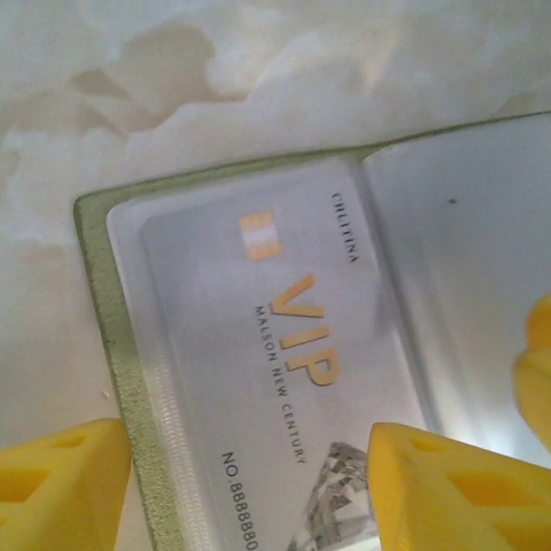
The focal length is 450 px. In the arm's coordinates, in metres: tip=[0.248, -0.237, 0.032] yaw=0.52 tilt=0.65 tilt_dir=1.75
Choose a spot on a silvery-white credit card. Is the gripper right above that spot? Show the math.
Silvery-white credit card: at (276, 344)
Going straight down, the gripper lands at: (230, 429)
Error right in the picture ≈ 0.011 m
Error up in the picture ≈ 0.021 m
Picture right, in the arm's axes = (cos(yaw), sin(yaw)) = (cos(0.52), sin(0.52)) = (0.868, 0.497)
Picture up, in the arm's axes = (-sin(yaw), cos(yaw)) = (-0.497, 0.868)
Move = error right · picture right + error up · picture up = 0.011 · (0.868, 0.497) + 0.021 · (-0.497, 0.868) = (-0.001, 0.024) m
Target = tip + move = (0.248, -0.237) + (-0.001, 0.024) = (0.247, -0.213) m
Length of the move = √((-0.001)² + 0.024²) = 0.024 m
Lined up (within 0.02 m)? 0.024 ≥ 0.02, so no
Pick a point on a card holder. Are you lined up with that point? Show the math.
Card holder: at (121, 379)
Going straight down, the gripper lands at: (230, 429)
Error right in the picture ≈ -0.027 m
Error up in the picture ≈ 0.012 m
Picture right, in the arm's axes = (cos(yaw), sin(yaw)) = (cos(0.52), sin(0.52)) = (0.868, 0.497)
Picture up, in the arm's axes = (-sin(yaw), cos(yaw)) = (-0.497, 0.868)
Move = error right · picture right + error up · picture up = -0.027 · (0.868, 0.497) + 0.012 · (-0.497, 0.868) = (-0.029, -0.003) m
Target = tip + move = (0.248, -0.237) + (-0.029, -0.003) = (0.219, -0.240) m
Length of the move = √((-0.029)² + (-0.003)²) = 0.029 m
Lined up (within 0.02 m)? 0.029 ≥ 0.02, so no
